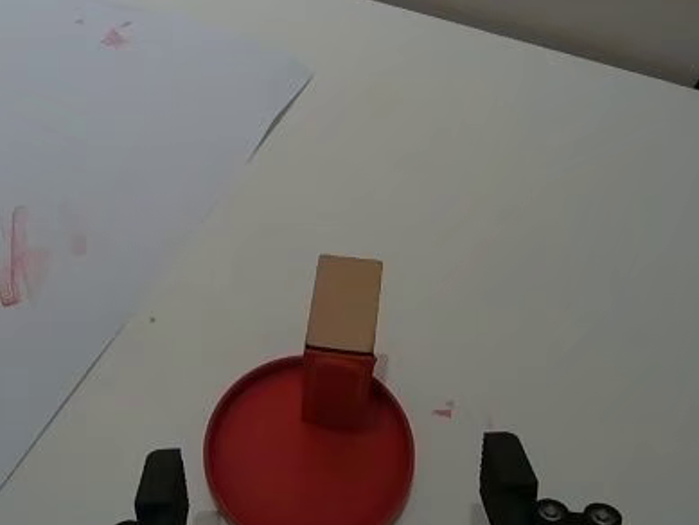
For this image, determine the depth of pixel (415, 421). 238 mm
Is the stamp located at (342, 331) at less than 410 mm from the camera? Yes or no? Yes
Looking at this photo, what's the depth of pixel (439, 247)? 283 mm
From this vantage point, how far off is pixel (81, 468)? 216 mm
